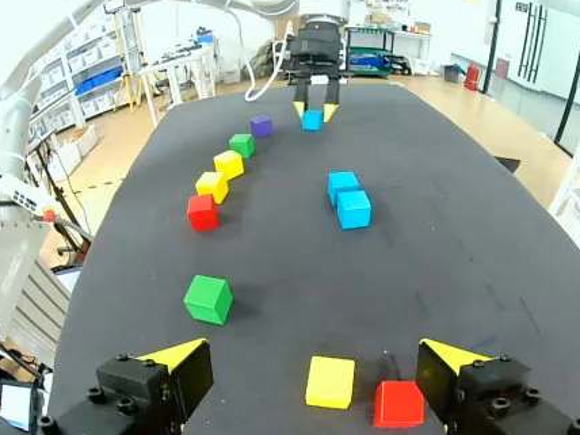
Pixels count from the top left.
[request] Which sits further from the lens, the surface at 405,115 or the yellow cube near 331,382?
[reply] surface at 405,115
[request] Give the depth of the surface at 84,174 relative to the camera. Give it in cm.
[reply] 220.5
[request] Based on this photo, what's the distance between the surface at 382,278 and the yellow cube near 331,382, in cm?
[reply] 12.6
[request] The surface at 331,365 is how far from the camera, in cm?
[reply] 17.3
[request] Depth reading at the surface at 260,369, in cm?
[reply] 20.3
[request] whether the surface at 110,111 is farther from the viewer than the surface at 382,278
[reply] Yes.
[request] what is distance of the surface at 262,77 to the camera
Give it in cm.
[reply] 378.3
